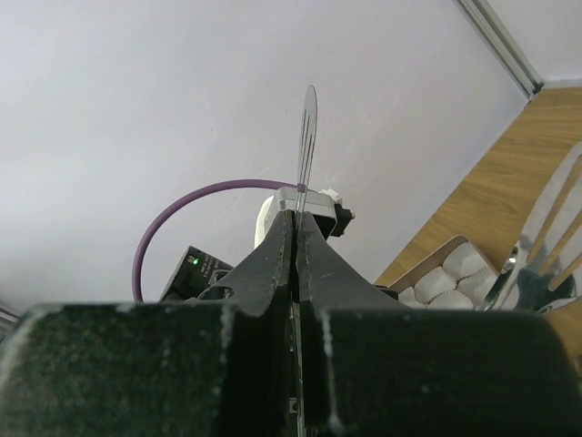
Operator: Which is nearest the camera out of the spot at [412, 98] and the spot at [513, 388]?
Robot: spot at [513, 388]
Operator: Estimate the distance between the camera and the spot at [197, 211]. (in inches)
Robot: 26.5
Operator: Distance from the spot at [197, 211] to the spot at [377, 63]? (in inches)
Robot: 17.9
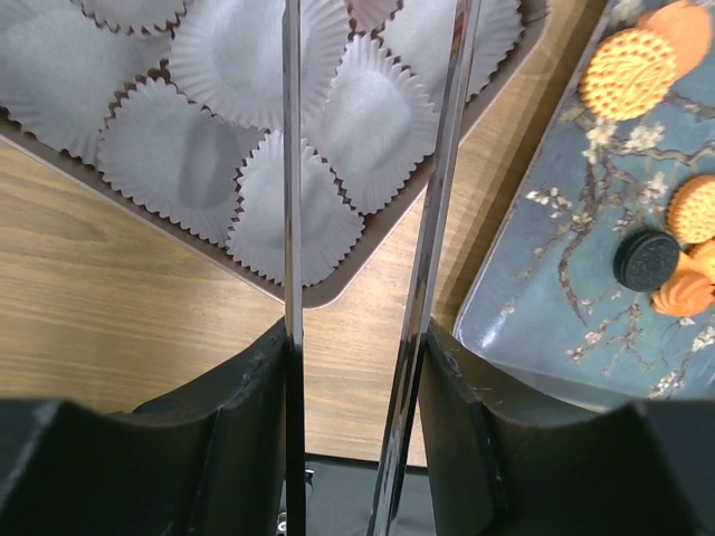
Operator: Which is nearest the camera out of the spot at [509, 341] and the spot at [629, 70]?
Robot: spot at [629, 70]
Operator: Estimate the distance between the camera and the spot at [460, 328]. (in inches)
Robot: 12.1
Operator: Distance from the spot at [509, 341] to the spot at [629, 70]? (in inches)
Robot: 7.3
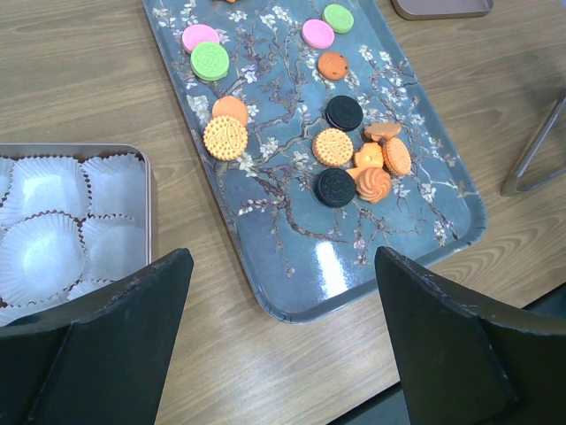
Operator: Which is nearest the camera out of the spot at [34, 310] and the spot at [268, 180]?
Robot: spot at [34, 310]
Operator: Estimate the distance between the camera and the spot at [204, 391]. (in inches)
Robot: 12.6
Operator: Distance from the spot at [51, 278] to the spot at [496, 319]? (in inches)
Robot: 13.1
